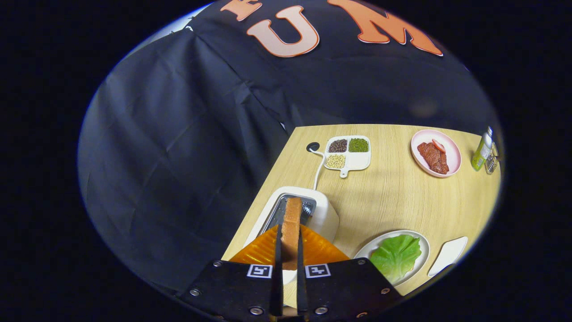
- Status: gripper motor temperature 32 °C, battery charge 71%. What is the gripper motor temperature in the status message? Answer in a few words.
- 32 °C
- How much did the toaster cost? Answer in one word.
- Unknown
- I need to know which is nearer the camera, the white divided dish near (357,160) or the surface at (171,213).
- Looks like the white divided dish near (357,160).
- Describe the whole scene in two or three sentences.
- A gripper is holding a brown slice at a white toaster on a table. Around it are a divided dish of small foods, a plate with a green leaf, a pink-rimmed plate with reddish food and some bottles. Dark fabric hangs behind the table, with large orange and pale letters on it.
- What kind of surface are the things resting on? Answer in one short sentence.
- They are on a light wood-grain table.
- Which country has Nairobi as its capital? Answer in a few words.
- Kenya
